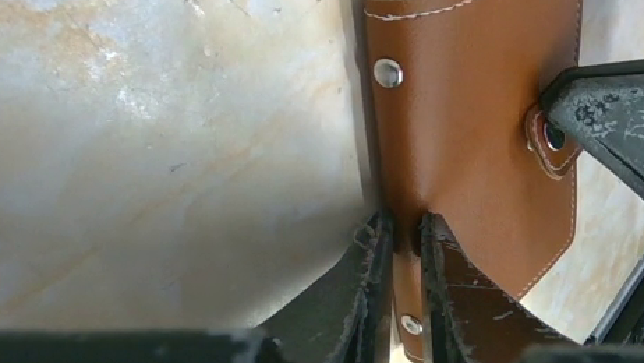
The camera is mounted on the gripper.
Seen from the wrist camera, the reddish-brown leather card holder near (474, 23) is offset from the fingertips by 1.6cm to the right.
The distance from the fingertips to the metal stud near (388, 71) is 4.1cm.
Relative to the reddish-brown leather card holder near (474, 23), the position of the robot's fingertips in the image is lower.
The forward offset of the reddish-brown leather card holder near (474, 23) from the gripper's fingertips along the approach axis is 3.1cm.
